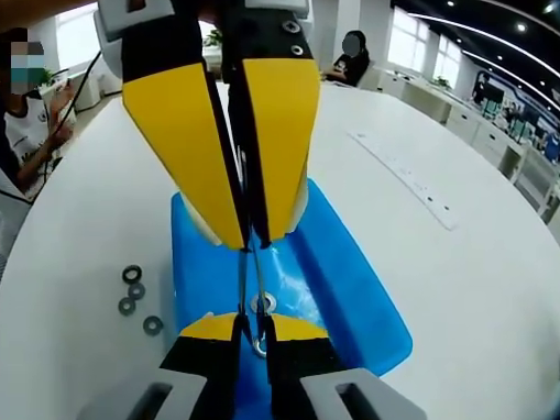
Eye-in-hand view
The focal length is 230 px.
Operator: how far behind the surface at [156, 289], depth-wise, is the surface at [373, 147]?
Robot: Roughly 244 mm
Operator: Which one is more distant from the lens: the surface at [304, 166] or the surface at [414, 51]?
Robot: The surface at [414, 51]
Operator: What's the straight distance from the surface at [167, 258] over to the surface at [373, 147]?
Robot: Roughly 388 mm
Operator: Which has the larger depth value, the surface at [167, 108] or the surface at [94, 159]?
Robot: The surface at [94, 159]
